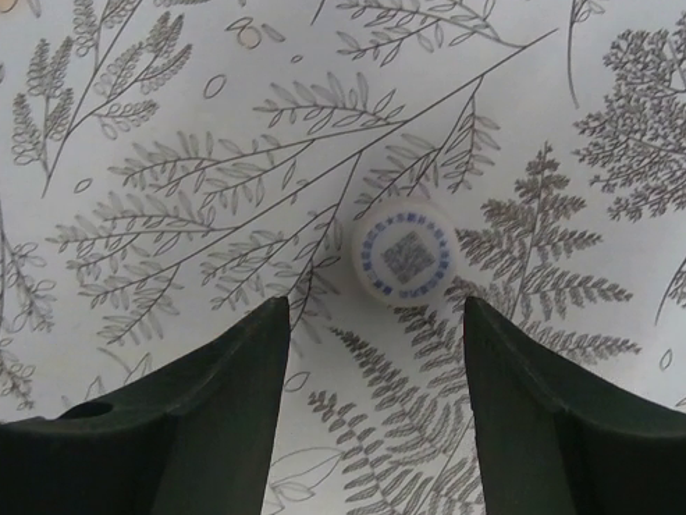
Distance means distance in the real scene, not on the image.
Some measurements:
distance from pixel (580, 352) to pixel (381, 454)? 70 mm.
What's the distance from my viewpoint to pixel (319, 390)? 170 mm.
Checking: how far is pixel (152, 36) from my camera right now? 150 mm.
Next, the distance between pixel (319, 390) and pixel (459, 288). 53 mm.
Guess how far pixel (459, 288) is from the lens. 163 mm.
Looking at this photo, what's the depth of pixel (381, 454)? 174 mm.
